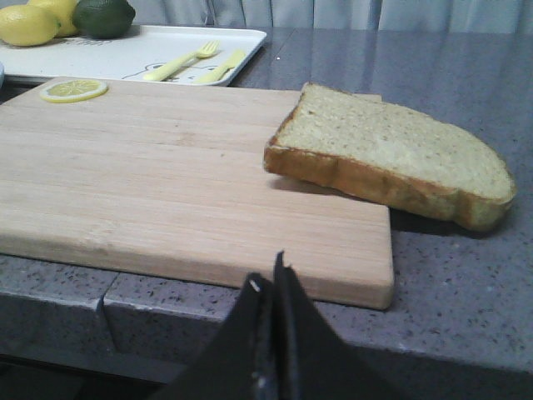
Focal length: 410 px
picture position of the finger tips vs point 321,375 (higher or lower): higher
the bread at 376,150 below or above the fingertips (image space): above
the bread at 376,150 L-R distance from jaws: right 2.5 inches
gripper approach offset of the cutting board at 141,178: 5.7 inches
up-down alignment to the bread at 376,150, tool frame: up 0.3 inches
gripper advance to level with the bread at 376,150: 5.4 inches
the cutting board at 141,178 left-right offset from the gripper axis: left 3.2 inches
